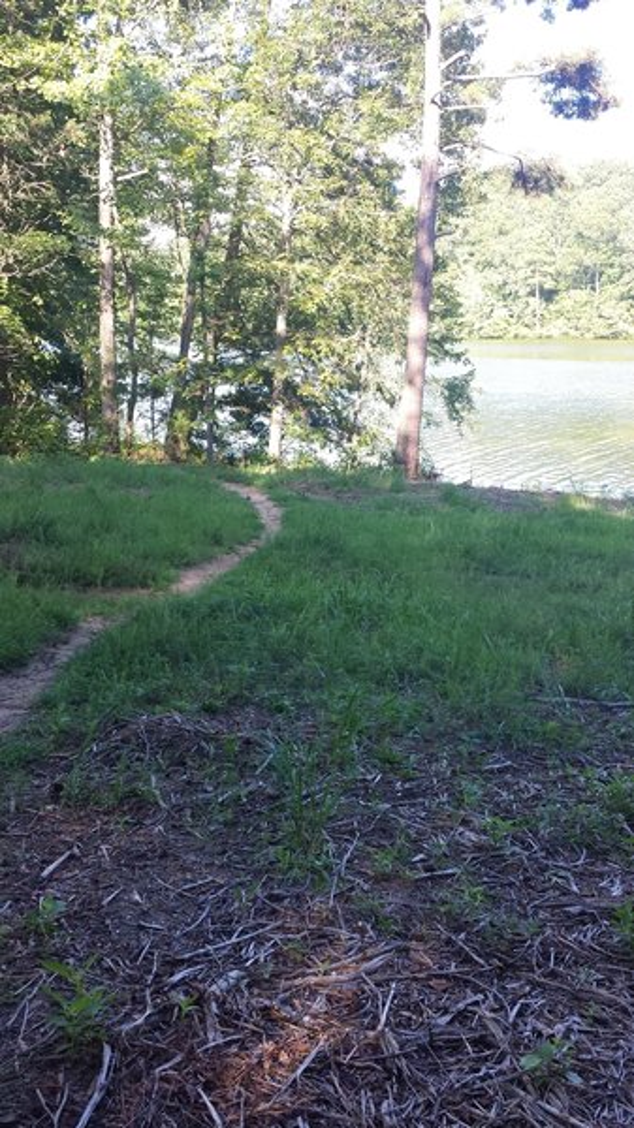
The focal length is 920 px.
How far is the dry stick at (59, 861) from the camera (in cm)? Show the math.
Endpoints: (40, 879), (77, 847)
True span ≈ 17.8 cm
Span in pixels = √((77 − 40)² + (879 − 847)²) = 49 px
Distance from the camera = focal length × true span / span in pixels = 920 × 17.8 / 49 = 334.2 cm
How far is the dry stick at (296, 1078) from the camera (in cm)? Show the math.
Endpoints: (324, 1043), (267, 1109)
True span ≈ 22.0 cm
Span in pixels = √((324 − 267)² + (1109 − 1043)²) = 87 px
Distance from the camera = focal length × true span / span in pixels = 920 × 22.0 / 87 = 232.6 cm
